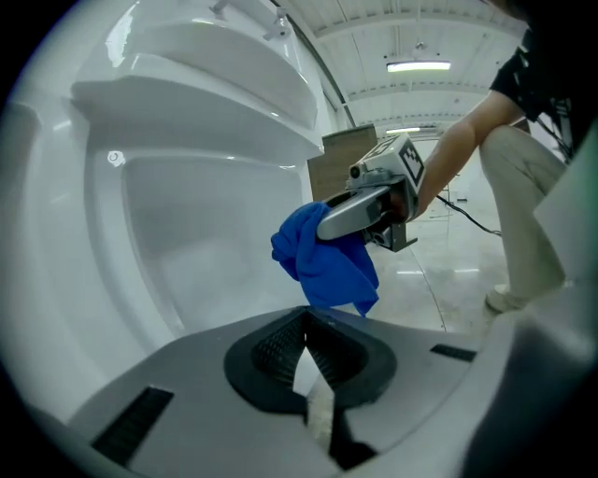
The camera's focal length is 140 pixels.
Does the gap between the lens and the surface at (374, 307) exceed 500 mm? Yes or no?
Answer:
no
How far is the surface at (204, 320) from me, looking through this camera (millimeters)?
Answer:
In camera coordinates, the surface at (204, 320) has a depth of 227 mm.
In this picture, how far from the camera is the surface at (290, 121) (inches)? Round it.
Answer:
The estimated depth of the surface at (290, 121) from the camera is 5 in.
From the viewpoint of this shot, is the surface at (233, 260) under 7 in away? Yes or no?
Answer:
no
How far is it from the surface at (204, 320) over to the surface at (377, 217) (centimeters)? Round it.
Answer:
The actual distance between the surface at (204, 320) and the surface at (377, 217) is close to 35 cm.
